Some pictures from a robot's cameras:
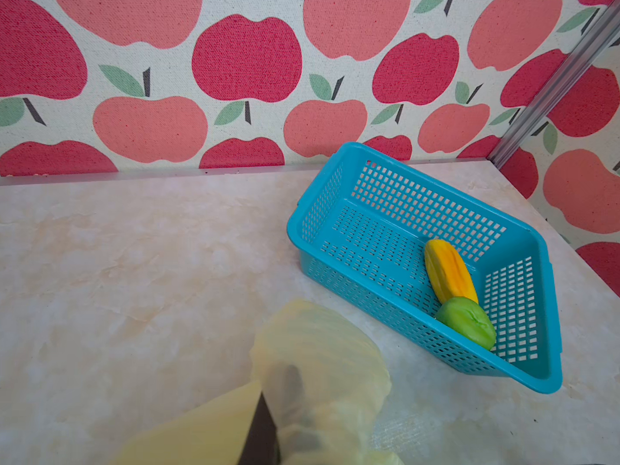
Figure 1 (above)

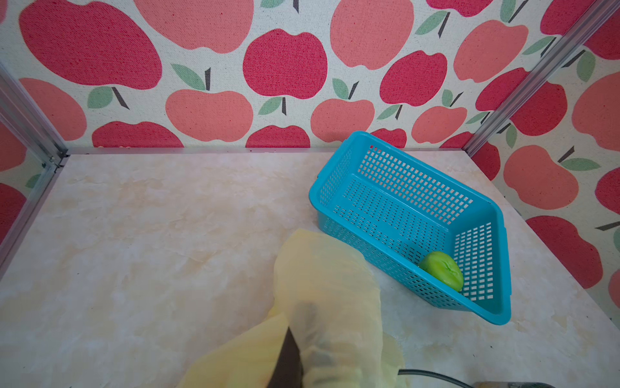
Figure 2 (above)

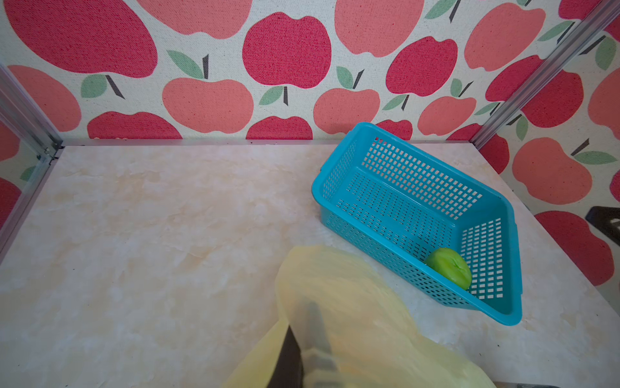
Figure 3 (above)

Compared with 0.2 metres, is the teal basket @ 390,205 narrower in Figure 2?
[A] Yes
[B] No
[B]
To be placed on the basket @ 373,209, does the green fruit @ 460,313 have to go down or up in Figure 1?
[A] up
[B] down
[A]
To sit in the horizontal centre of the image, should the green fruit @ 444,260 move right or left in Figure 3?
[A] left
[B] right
[A]
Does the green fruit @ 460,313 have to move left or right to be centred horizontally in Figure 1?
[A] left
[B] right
[A]
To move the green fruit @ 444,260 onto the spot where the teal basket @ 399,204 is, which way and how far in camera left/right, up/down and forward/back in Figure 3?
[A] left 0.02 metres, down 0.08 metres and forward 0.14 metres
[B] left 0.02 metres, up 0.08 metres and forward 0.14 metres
[B]
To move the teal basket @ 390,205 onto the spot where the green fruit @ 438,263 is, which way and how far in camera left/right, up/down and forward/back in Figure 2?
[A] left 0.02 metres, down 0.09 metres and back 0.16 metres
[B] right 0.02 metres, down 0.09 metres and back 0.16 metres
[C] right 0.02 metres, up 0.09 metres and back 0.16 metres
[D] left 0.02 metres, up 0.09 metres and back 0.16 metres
[B]
